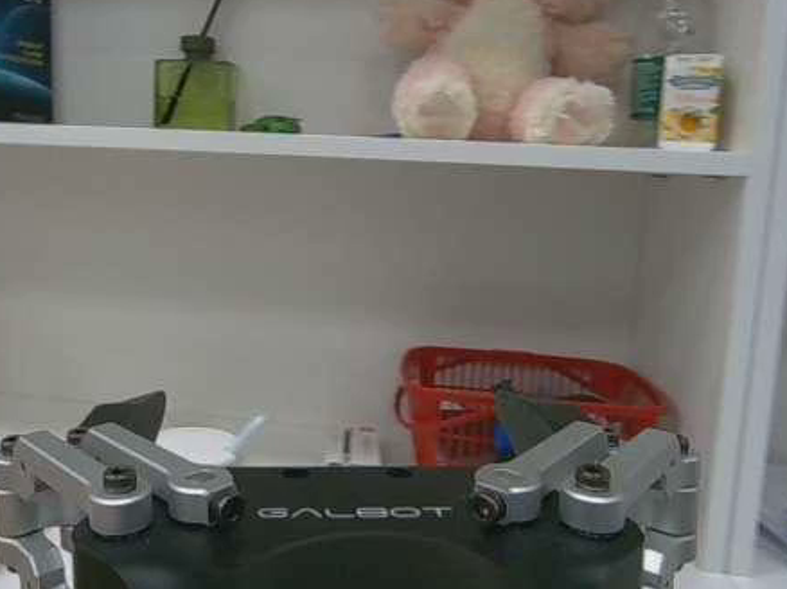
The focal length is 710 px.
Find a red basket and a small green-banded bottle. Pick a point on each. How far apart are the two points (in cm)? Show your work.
Red basket: at (459, 435), depth ≈ 66.1 cm
Small green-banded bottle: at (194, 88), depth ≈ 81.0 cm
Difference across the image ≈ 44.7 cm
Depth difference = 81.0 - 66.1 = 14.9 cm
Distance = √(difference across the image² + depth difference²) = √(44.7² + 14.9²) = 47.1 cm
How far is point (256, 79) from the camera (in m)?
0.834
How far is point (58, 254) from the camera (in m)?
0.898
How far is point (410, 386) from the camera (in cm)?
67.8
